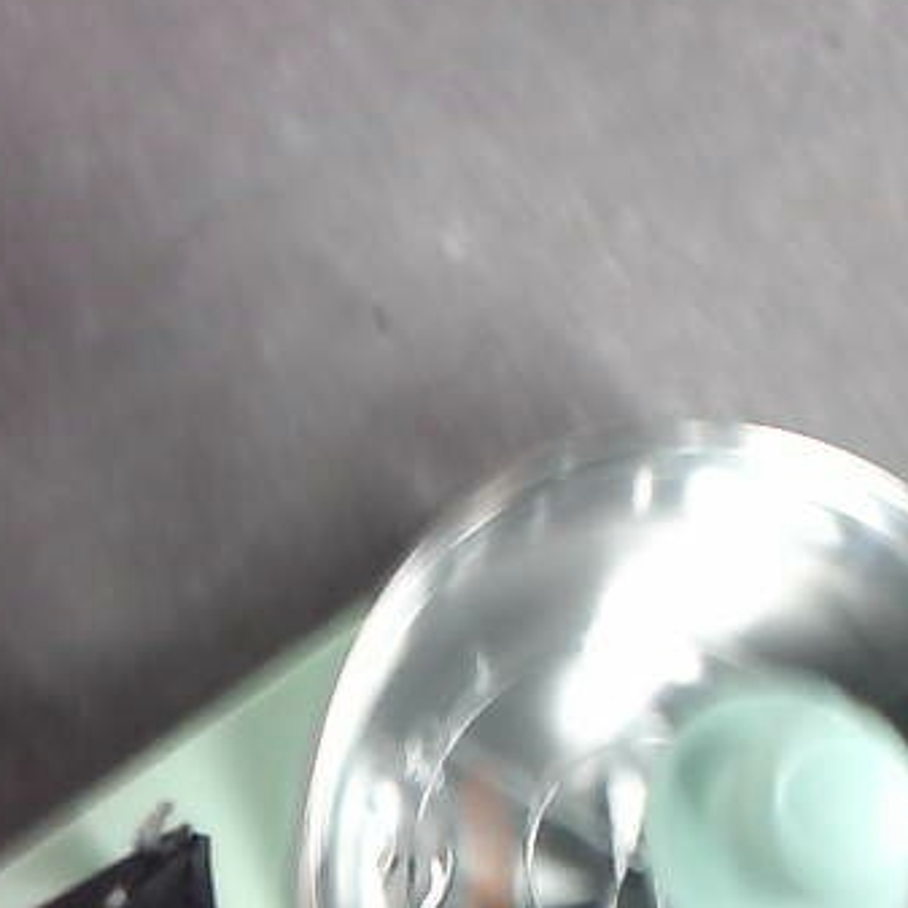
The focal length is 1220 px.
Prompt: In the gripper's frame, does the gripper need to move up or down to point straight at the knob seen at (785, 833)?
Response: Shift down.

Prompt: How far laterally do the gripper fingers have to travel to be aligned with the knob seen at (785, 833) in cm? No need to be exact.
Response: My estimate is 2 cm right.

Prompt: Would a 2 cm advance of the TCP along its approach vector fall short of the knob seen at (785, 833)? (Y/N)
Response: Y

